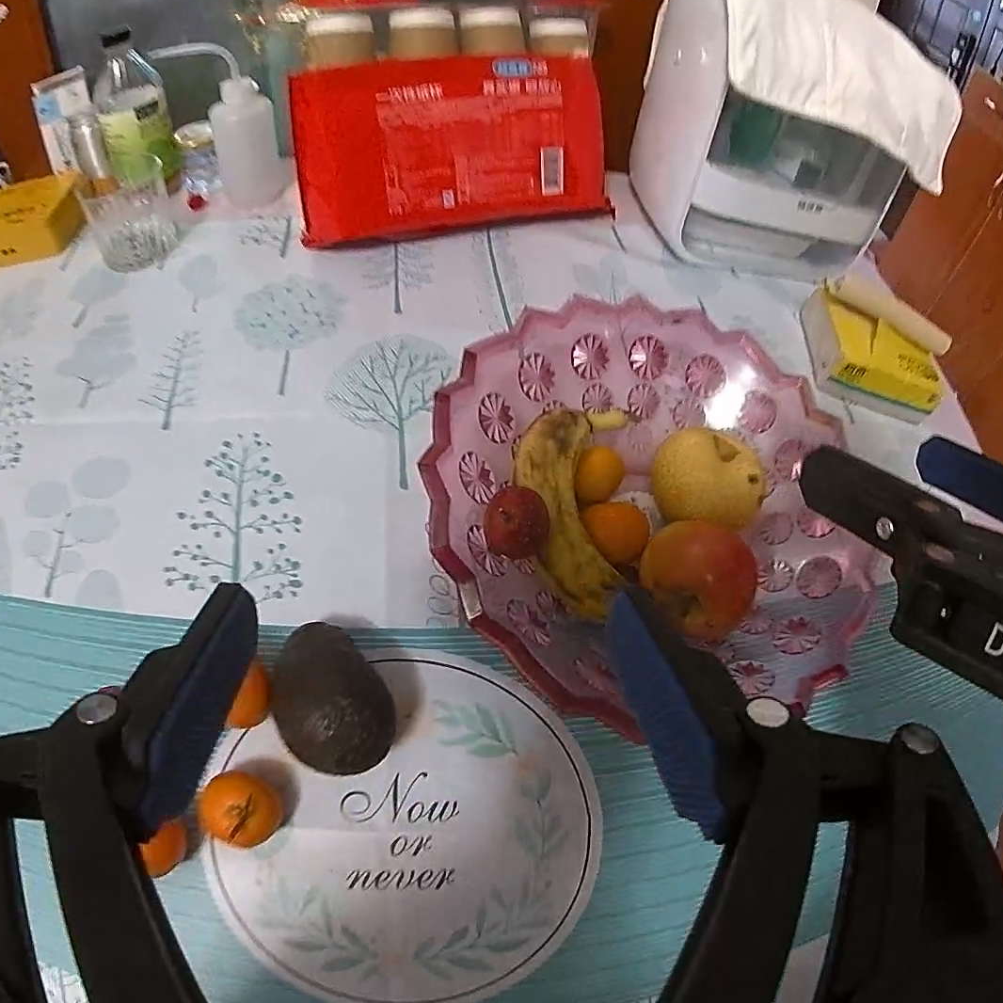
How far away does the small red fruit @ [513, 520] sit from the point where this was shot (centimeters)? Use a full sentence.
The distance from the camera to the small red fruit @ [513, 520] is 26.8 cm.
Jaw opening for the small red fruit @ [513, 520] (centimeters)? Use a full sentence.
The small red fruit @ [513, 520] is approximately 3.2 cm in width.
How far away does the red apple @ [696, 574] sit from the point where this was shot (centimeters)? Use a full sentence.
The distance from the camera to the red apple @ [696, 574] is 26.1 cm.
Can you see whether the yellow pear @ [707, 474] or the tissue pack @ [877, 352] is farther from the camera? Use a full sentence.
Of the pair the yellow pear @ [707, 474] and the tissue pack @ [877, 352], the one farther out is the tissue pack.
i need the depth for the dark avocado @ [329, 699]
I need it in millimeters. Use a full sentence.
The camera sees the dark avocado @ [329, 699] at a depth of 232 mm.
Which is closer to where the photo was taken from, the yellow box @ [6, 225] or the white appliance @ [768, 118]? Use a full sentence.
Of the yellow box @ [6, 225] and the white appliance @ [768, 118], the camera is closer to the white appliance.
